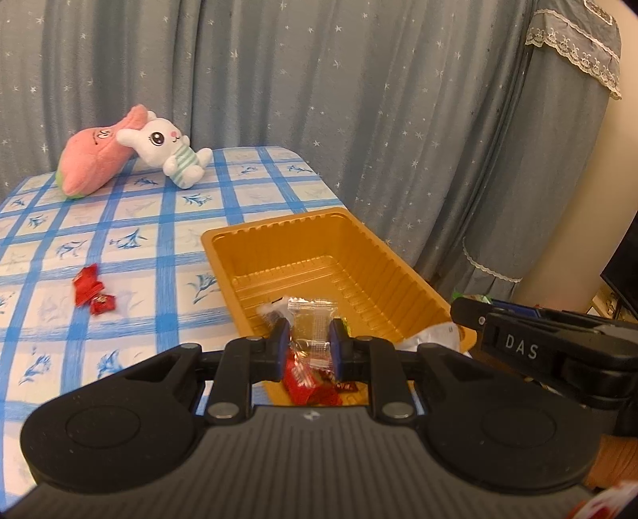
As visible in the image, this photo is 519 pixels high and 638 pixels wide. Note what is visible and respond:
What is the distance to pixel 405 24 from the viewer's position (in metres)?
0.722

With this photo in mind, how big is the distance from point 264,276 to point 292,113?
60.0 centimetres

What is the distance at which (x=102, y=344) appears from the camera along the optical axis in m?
0.259

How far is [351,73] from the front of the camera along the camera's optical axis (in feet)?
2.423

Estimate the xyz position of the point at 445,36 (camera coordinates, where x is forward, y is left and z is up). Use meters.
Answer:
(0.753, -0.466, 0.747)

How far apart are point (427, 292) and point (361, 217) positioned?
3.054 ft

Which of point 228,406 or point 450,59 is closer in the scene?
point 228,406

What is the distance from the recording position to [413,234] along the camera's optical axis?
1.216 metres

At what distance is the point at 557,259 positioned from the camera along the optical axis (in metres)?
1.061

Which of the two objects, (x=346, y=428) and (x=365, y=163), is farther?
(x=365, y=163)

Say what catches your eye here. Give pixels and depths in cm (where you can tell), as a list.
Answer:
- plush rabbit [168, 150]: 47.2 cm
- checked desk [132, 224]: 42.6 cm
- clear-wrapped snack [310, 327]
- gold tray [279, 244]: 39.2 cm

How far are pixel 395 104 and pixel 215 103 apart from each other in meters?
0.608

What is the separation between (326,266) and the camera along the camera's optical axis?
41.9 centimetres

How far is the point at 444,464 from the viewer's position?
0.042m

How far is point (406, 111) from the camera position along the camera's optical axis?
93.7 centimetres

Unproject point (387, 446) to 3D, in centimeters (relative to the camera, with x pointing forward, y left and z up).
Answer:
(4.9, -1.5, -3.8)

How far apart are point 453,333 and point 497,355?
0.408ft

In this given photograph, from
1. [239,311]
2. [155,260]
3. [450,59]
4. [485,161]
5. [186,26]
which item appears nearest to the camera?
[239,311]
